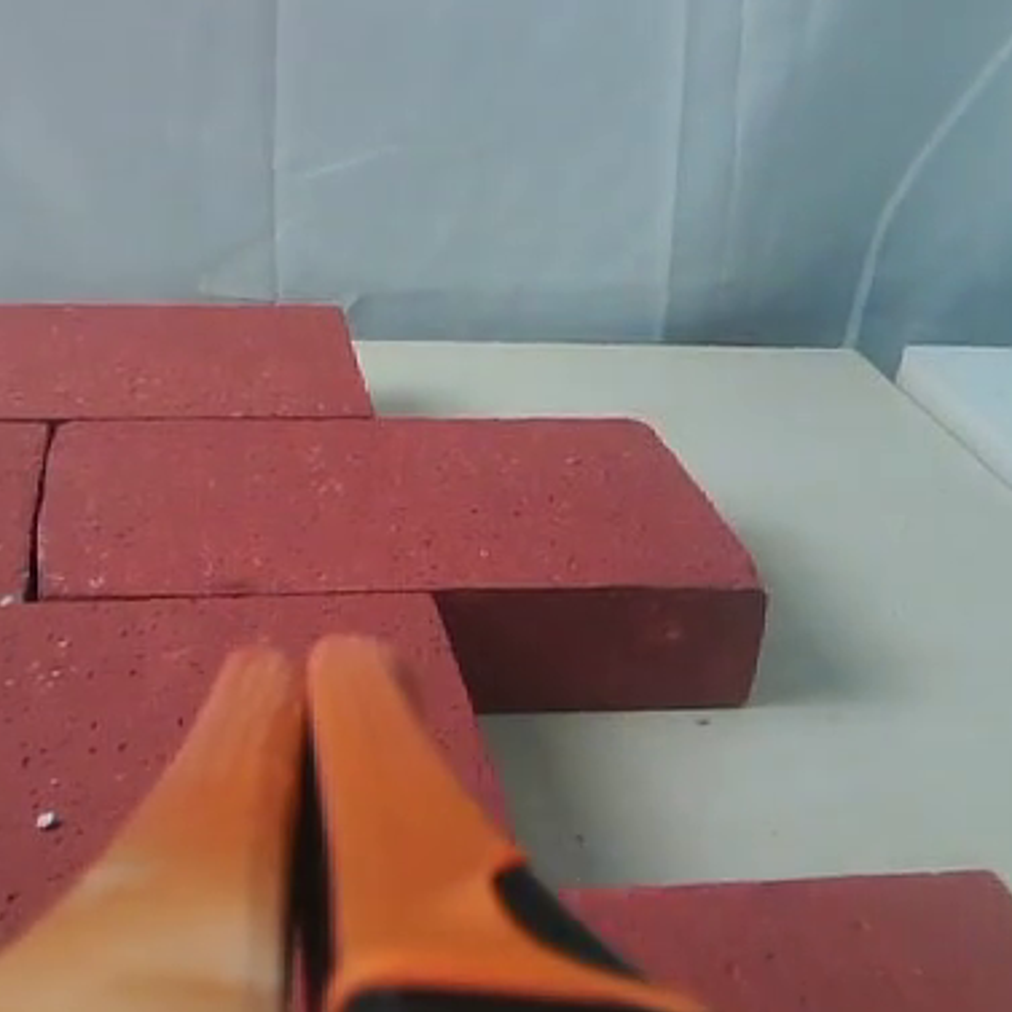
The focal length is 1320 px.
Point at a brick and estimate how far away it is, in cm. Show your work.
Position in the image: (594, 583)
Endpoints: (38, 560), (752, 568)
Span in the image = sqrt((752 - 38)^2 + (568 - 560)^2) = 714 px
Physical span ≈ 22.9 cm
Distance = focal length * physical span / span in the image = 1320 * 22.9 / 714 = 42.3 cm
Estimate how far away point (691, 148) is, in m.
0.70
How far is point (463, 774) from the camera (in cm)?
33.6
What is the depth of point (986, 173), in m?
0.71
